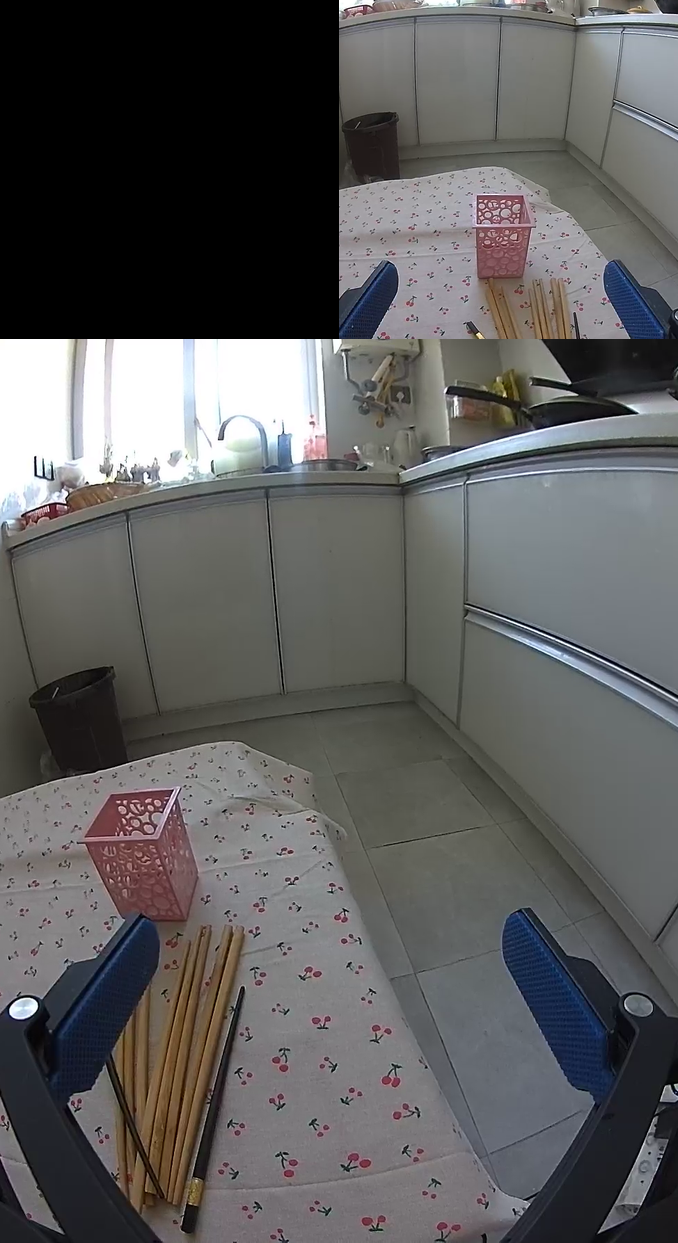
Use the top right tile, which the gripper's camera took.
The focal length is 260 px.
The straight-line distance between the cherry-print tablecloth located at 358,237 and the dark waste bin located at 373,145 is 0.63 m.
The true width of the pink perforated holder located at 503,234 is 0.07 m.
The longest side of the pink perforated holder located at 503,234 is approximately 0.12 m.
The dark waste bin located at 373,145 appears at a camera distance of 0.91 m.
